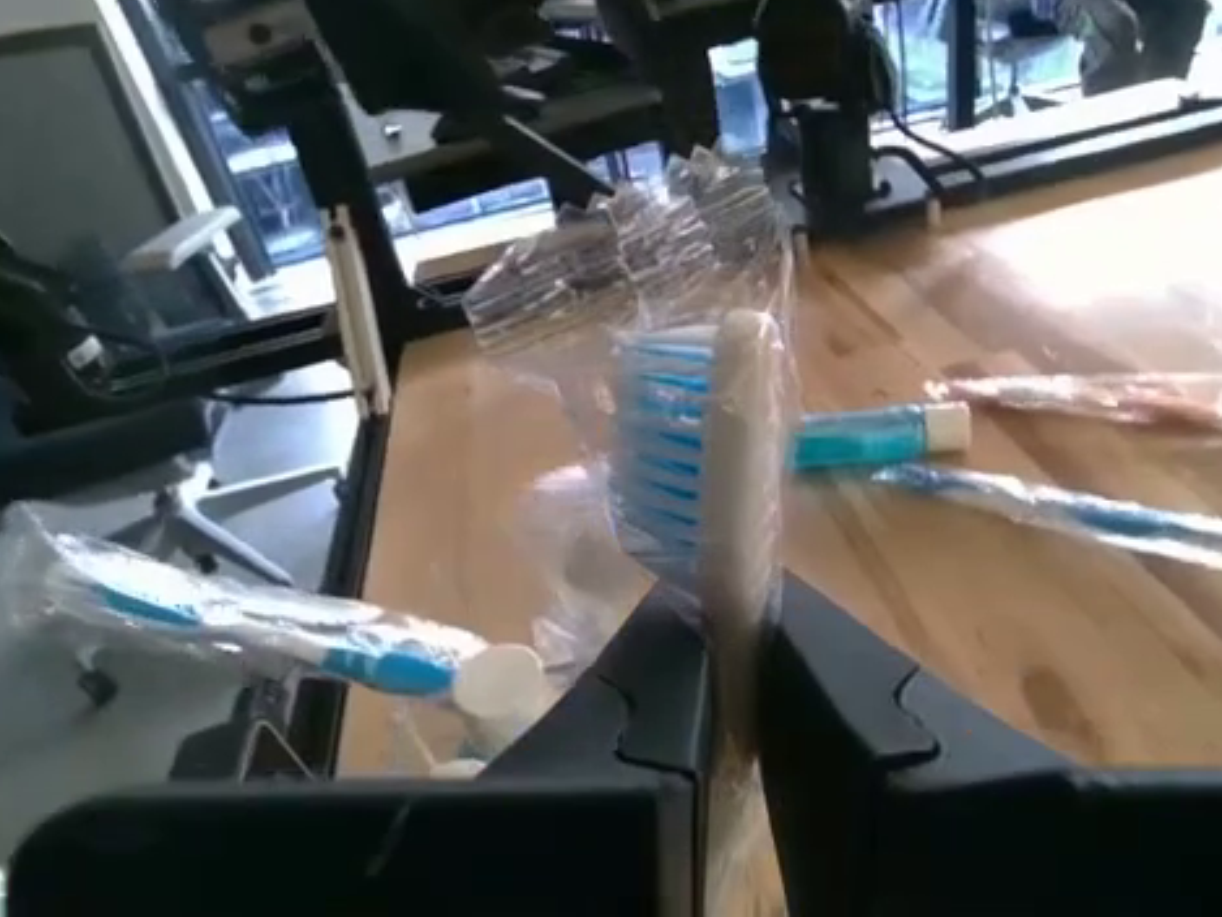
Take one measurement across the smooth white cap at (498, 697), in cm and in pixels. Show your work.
True size ≈ 2.1 cm
Opposite edges: (463, 715), (545, 675)
Size in the image = √((545 - 463)² + (715 - 675)²) = 91 px
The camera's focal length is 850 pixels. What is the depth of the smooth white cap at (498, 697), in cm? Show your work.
Depth = focal length · true size / size in the image = 850 · 2.1 / 91 = 19.6 cm
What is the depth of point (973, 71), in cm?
272.0
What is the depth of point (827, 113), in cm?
61.7
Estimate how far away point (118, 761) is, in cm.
148.2
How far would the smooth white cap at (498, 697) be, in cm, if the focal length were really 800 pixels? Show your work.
Depth = focal length · true size / size in the image = 800 · 2.1 / 91 = 18.5 cm
